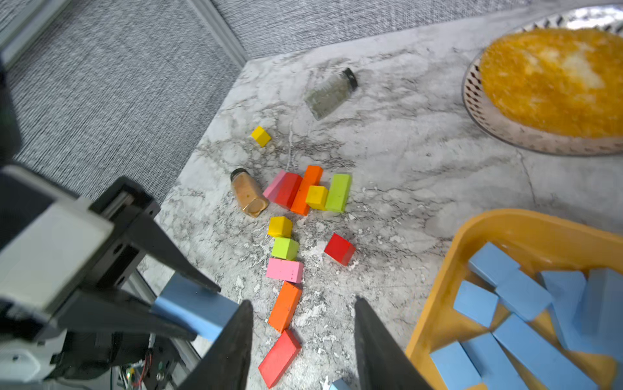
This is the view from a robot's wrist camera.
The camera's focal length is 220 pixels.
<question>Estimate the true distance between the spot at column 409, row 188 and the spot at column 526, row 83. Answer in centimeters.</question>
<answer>About 16.6 centimeters.</answer>
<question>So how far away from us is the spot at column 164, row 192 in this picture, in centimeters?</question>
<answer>About 73.2 centimeters.</answer>
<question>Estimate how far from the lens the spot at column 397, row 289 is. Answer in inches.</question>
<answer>About 11.0 inches.</answer>
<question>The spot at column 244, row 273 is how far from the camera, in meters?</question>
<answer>About 0.409 meters.</answer>
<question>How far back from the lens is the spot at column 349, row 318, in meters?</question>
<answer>About 0.291 meters.</answer>
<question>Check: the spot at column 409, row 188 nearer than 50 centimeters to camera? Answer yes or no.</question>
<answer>Yes.</answer>
